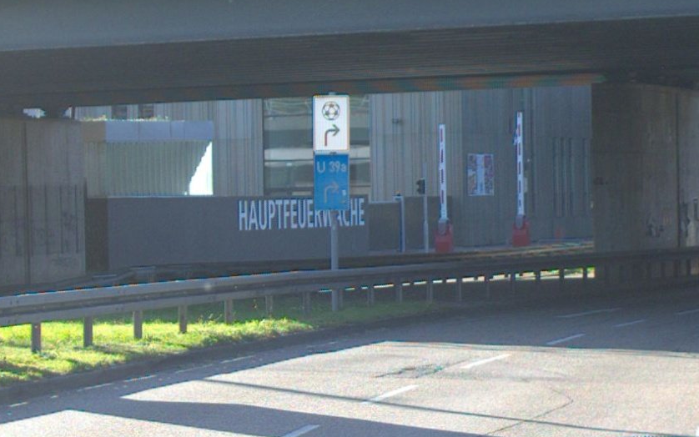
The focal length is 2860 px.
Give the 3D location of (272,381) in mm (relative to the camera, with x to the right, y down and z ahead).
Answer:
(-867, 1818, 31985)

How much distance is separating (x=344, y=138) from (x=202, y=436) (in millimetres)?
22247

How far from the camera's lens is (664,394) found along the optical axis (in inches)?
1202

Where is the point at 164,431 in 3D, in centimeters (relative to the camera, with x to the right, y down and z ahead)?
(-157, 180, 2425)

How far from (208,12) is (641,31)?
27.7 ft

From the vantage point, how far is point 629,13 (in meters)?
49.1

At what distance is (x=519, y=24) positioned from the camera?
50093mm

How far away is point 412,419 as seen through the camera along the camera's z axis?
86.8ft

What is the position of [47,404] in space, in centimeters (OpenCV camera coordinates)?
(-285, 174, 2696)

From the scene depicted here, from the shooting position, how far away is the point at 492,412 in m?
27.8

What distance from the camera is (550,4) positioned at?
49.8m

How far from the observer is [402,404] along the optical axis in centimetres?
2837

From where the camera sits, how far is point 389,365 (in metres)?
35.3

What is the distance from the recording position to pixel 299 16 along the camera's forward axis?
52.2 m
